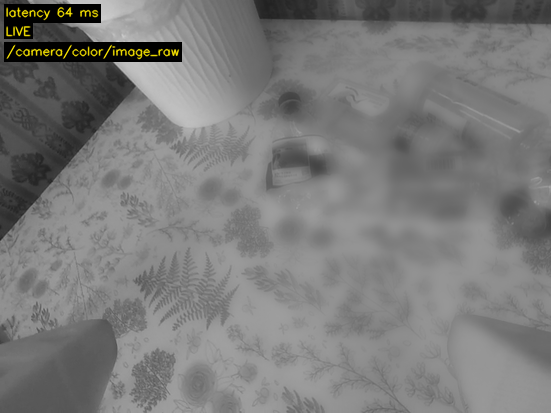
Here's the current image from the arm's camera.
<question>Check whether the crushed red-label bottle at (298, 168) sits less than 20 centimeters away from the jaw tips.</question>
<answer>no</answer>
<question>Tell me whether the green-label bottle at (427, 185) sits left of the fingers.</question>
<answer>no</answer>
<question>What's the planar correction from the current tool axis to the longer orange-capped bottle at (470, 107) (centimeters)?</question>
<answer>20.4 centimeters to the right and 1.7 centimeters up</answer>
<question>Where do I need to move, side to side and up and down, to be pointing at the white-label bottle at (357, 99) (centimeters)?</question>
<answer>9.6 centimeters to the right and 1.9 centimeters up</answer>
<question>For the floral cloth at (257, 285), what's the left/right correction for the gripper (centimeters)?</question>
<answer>2.2 centimeters to the left</answer>
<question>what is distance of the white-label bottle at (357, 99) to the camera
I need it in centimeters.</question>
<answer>39.6 centimeters</answer>
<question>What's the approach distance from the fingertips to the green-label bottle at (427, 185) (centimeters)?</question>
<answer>22.3 centimeters</answer>
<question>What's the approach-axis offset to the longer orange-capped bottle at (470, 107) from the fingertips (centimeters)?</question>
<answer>29.2 centimeters</answer>
